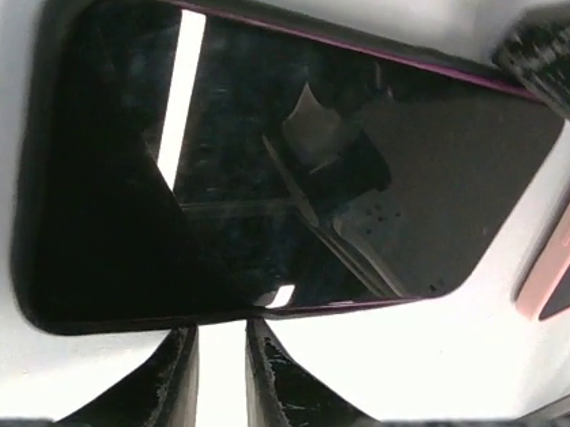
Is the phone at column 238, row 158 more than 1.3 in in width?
Yes.
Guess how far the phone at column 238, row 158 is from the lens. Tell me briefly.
4.7 in or so.
